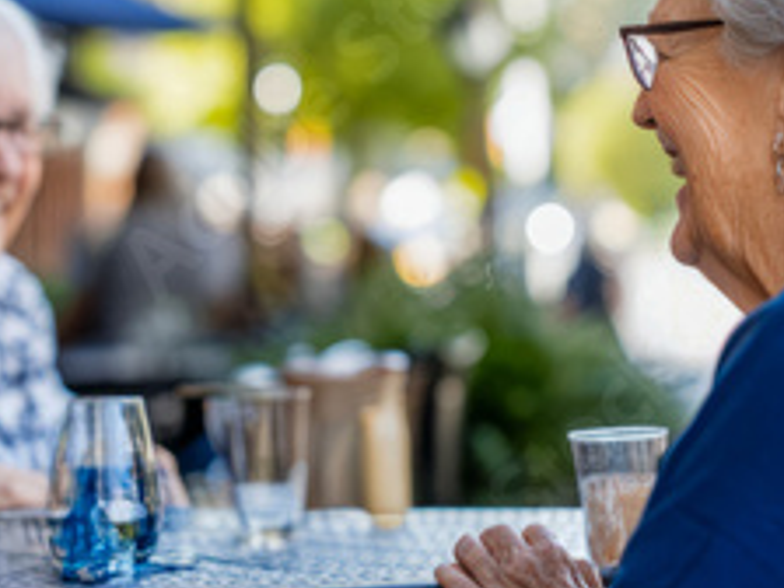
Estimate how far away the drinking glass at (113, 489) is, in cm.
247.7
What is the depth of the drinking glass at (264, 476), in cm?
280.1
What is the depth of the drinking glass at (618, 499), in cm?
250.2
